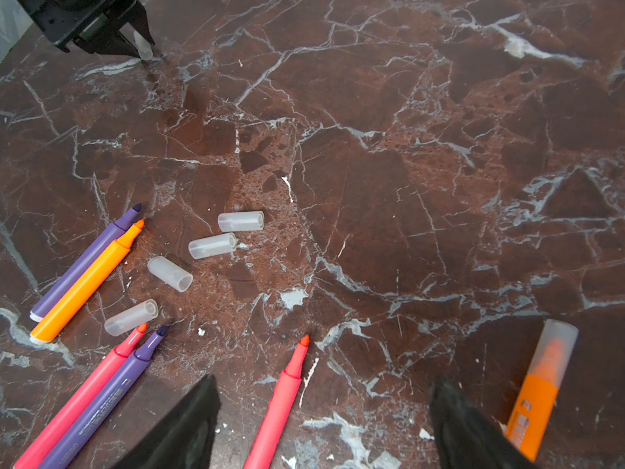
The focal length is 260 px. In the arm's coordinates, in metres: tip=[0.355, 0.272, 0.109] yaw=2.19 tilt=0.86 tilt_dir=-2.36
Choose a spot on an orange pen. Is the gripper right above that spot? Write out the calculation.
Orange pen: pixel (539, 398)
Spot straight below the gripper: (343, 368)
Gap right in the image ≈ 0.112 m
Gap up in the image ≈ -0.013 m
Image right, in the arm's axes = (cos(yaw), sin(yaw)) = (cos(2.19), sin(2.19)) = (-0.580, 0.814)
Image up, in the arm's axes = (-sin(yaw), cos(yaw)) = (-0.814, -0.580)
Move = gap right × image right + gap up × image up = 0.112 × (-0.580, 0.814) + (-0.013) × (-0.814, -0.580) = (-0.054, 0.099) m
Goal = tip + move = (0.355, 0.272) + (-0.054, 0.099) = (0.301, 0.371) m
Length of the move = √((-0.054)² + 0.099²) = 0.113 m
Lined up (within 0.02 m)? 0.113 ≥ 0.02, so no
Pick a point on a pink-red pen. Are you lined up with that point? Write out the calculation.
Pink-red pen: pixel (279, 405)
Spot straight below the gripper: (343, 368)
Gap right in the image ≈ -0.045 m
Gap up in the image ≈ -0.021 m
Image right, in the arm's axes = (cos(yaw), sin(yaw)) = (cos(2.19), sin(2.19)) = (-0.580, 0.814)
Image up, in the arm's axes = (-sin(yaw), cos(yaw)) = (-0.814, -0.580)
Move = gap right × image right + gap up × image up = -0.045 × (-0.580, 0.814) + (-0.021) × (-0.814, -0.580) = (0.043, -0.024) m
Goal = tip + move = (0.355, 0.272) + (0.043, -0.024) = (0.398, 0.248) m
Length of the move = √(0.043² + (-0.024)²) = 0.049 m
Lined up (within 0.02 m)? 0.049 ≥ 0.02, so no
